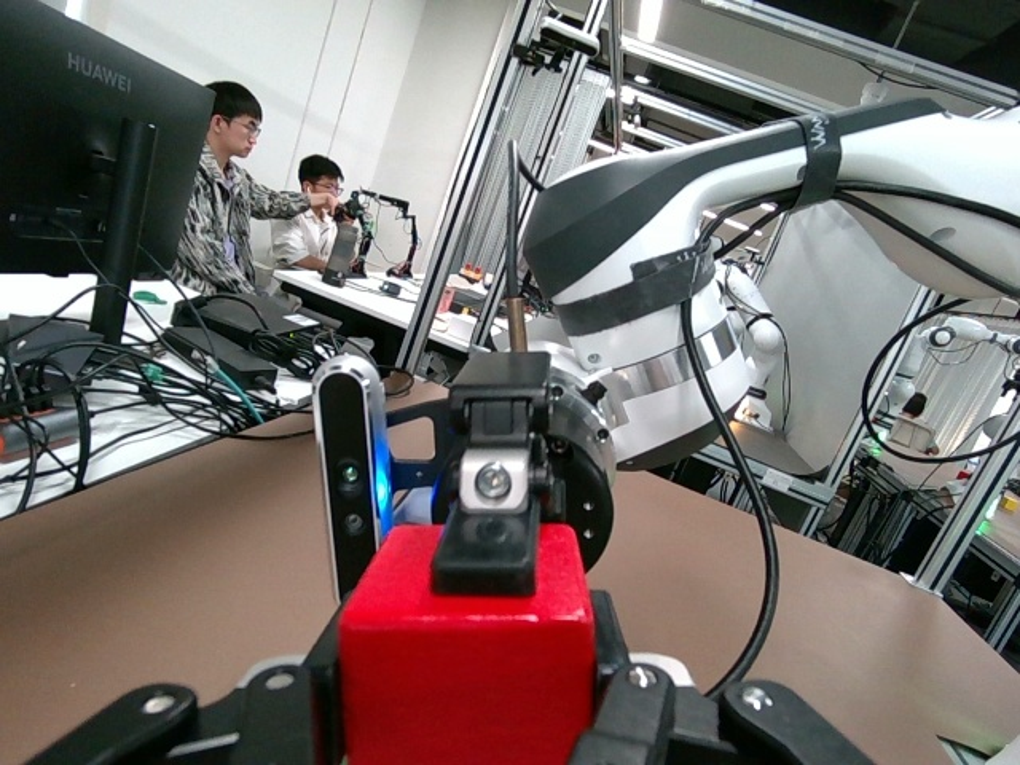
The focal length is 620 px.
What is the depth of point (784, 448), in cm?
245.3
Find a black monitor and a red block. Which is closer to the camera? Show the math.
Black monitor: pixel (104, 126), depth ≈ 84.5 cm
Red block: pixel (451, 678), depth ≈ 11.4 cm
Compare the depths: 11.4 < 84.5
Answer: red block
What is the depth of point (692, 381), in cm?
36.1
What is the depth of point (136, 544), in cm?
54.5
